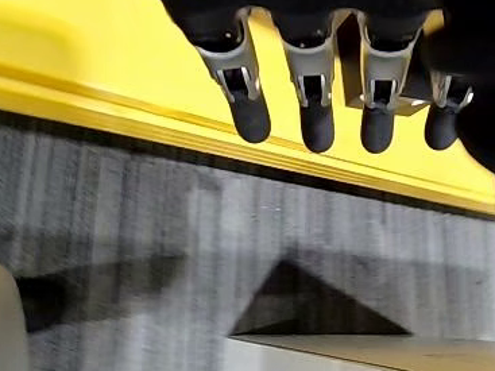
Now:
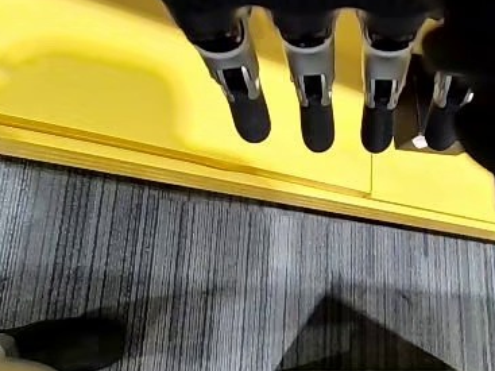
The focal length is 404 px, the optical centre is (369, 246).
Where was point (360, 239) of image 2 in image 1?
[317, 204]
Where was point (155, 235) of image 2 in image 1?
[96, 194]
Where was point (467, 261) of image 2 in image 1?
[426, 228]
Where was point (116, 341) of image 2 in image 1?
[54, 303]
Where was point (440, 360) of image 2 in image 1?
[397, 325]
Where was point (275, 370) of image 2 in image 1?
[229, 334]
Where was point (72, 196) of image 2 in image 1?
[2, 150]
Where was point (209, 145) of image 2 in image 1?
[146, 90]
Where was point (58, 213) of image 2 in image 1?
out of view
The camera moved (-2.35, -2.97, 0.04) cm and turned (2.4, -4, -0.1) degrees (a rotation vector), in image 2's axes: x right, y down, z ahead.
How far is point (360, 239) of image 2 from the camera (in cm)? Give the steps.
In image 1: (317, 204)
Lens distortion: small
Without the rotation = (317, 204) rotated by (-2.4, 4, 0.1) degrees = (346, 221)
Parallax in y = 221 - 239 = -18 px
Pixels from centre = 221 - 246 = -25 px
Depth = (focal length * move down - pixels from centre * move ahead) / parallax = (404 * (-2.97) - (-25) * 0.04) / (-18) = (-1199.88 - (-1)) / (-18) = -1198.88 / (-18) = 66.6 cm
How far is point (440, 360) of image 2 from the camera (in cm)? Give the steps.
In image 1: (397, 325)
Lens distortion: small
Without the rotation = (397, 325) rotated by (-2.4, 4, 0.1) degrees = (426, 343)
Parallax in y = 343 - 360 = -17 px
Pixels from centre = 343 - 246 = 97 px
Depth = (focal length * move down - pixels from centre * move ahead) / parallax = (404 * (-2.97) - 97 * 0.04) / (-17) = (-1199.88 - 3.88) / (-17) = -1203.76 / (-17) = 70.8 cm
